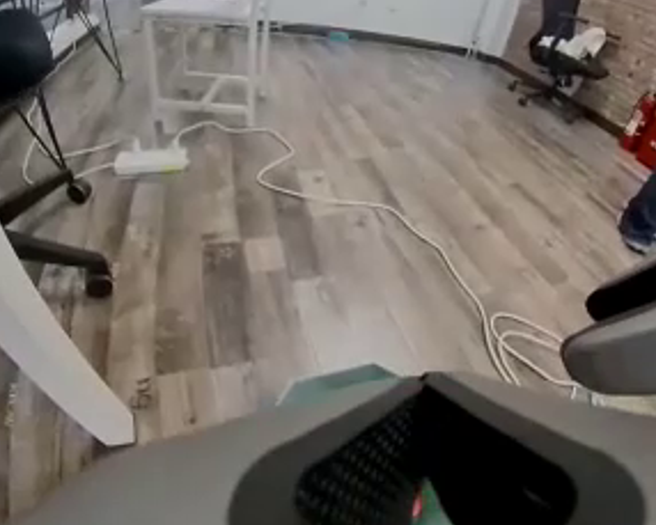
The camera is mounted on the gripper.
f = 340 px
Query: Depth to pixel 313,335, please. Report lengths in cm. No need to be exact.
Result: ~72 centimetres
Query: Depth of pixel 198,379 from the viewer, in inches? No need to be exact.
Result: ~25 inches
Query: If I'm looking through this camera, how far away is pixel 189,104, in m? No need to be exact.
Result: ~1.22 metres
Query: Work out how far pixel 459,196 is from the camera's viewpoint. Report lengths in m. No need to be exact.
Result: ~1.12 metres
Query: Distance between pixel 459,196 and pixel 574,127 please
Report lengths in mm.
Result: ~1651 millimetres
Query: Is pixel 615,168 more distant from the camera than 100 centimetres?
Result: yep
